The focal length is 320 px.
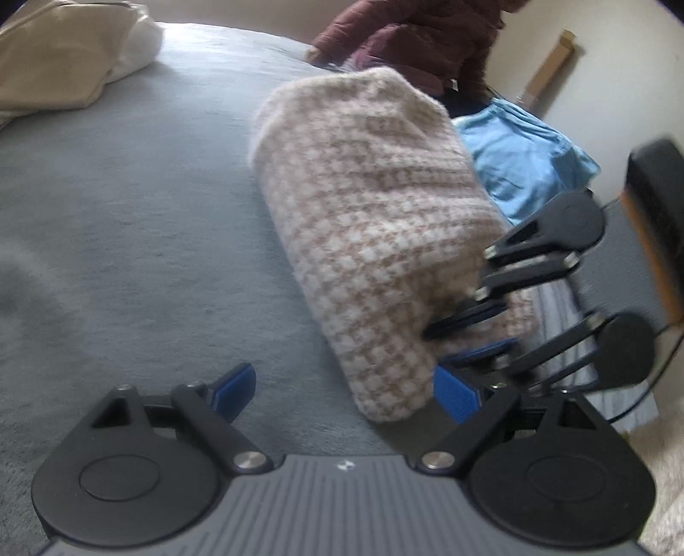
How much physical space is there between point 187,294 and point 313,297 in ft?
0.279

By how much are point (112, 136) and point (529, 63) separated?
2.033 m

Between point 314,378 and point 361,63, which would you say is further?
point 361,63

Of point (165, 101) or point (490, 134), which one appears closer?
point (165, 101)

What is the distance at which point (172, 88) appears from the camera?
1.053 feet

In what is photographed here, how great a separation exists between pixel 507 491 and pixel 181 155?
337mm

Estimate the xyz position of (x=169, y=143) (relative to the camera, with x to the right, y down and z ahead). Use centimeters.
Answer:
(-17.8, -15.0, 26.4)

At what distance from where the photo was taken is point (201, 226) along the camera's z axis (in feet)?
0.766

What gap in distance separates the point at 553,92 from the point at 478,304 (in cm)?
192.0

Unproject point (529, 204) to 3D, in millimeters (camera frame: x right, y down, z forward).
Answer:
(383, -188, 588)

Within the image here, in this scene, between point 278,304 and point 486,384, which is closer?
point 486,384

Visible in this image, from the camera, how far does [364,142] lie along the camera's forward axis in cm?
24.6

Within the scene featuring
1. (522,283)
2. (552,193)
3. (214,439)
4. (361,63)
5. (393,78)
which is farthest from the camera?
(361,63)

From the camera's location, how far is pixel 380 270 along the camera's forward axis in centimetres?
20.7

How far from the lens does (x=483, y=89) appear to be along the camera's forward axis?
0.950m

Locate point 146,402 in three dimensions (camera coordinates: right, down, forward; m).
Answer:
(-0.062, 0.034, 0.082)

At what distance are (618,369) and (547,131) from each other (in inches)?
24.74

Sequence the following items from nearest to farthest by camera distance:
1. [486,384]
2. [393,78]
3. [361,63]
[486,384] → [393,78] → [361,63]

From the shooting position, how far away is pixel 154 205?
21.8 centimetres

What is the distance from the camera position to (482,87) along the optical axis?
0.943 metres

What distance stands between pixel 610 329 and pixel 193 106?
1.511ft

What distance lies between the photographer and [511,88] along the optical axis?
144.4 centimetres

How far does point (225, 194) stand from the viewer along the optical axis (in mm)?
268
